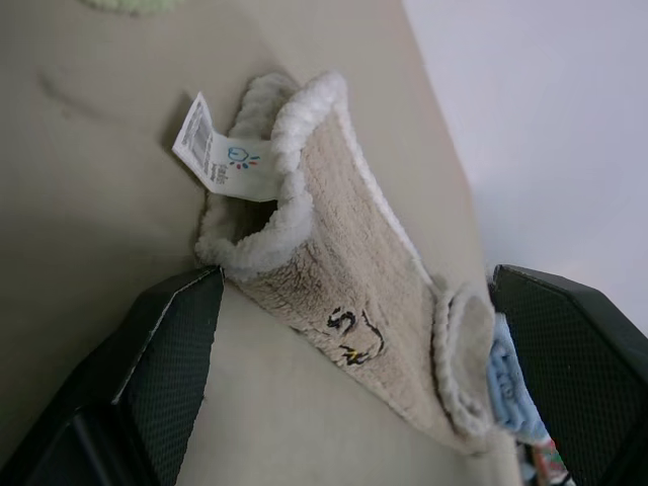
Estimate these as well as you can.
Locate the white care tag and estimate the distance from the camera (mm).

(224,156), 115 millimetres

Point to any towel, then give the depth in mm.

(369,305), 147 millimetres

Of the small dark logo and point (210,274), which lies nearer to the camera? Use a full sentence.

Checking the small dark logo against point (210,274), the one with less depth is point (210,274).

Distance of point (233,268) from the lens? Use a full sentence.

From where the picture was taken, point (233,268) is about 101 millimetres away.

Pick the farther one: point (213,165) or point (51,225). Use a full sentence.

Measured from the camera, the farther of point (213,165) and point (51,225) is point (213,165).

